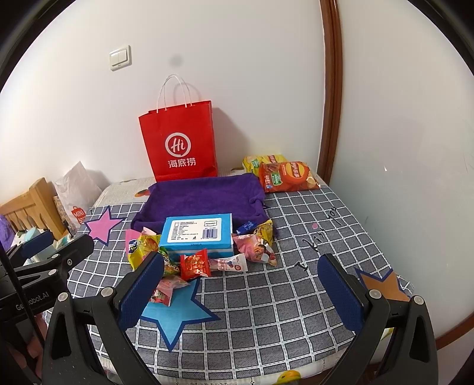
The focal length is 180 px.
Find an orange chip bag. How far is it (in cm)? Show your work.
Pixel: (285, 175)
Edges: (288, 161), (289, 191)
Apparent span = √((289 - 288)² + (191 - 161)²) = 30 px
Physical span ≈ 9.8 cm
Distance from the camera = focal length · physical span / apparent span = 180 · 9.8 / 30 = 58.8 cm
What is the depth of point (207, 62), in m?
0.482
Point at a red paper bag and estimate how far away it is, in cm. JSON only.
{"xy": [178, 134], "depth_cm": 51.0}
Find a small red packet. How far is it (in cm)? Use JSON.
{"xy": [195, 265], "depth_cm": 32.8}
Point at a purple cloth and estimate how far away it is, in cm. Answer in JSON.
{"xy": [239, 195], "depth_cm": 55.6}
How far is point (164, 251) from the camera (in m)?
0.339
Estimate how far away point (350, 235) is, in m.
0.401
